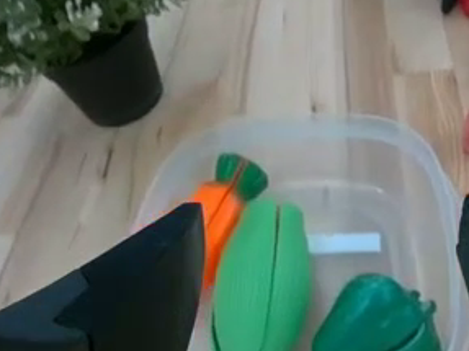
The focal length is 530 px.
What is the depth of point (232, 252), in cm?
26.3
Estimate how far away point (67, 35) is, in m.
0.31
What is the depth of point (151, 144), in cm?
39.5
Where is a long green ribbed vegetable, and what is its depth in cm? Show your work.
Position in the image: (260, 294)
Opposite edges: (214, 289), (309, 305)
Size in pixels = √((309 − 214)² + (305 − 289)²) = 96 px
Real size ≈ 4.7 cm
Distance from the camera = focal length × real size / size in pixels = 530 × 4.7 / 96 = 25.9 cm
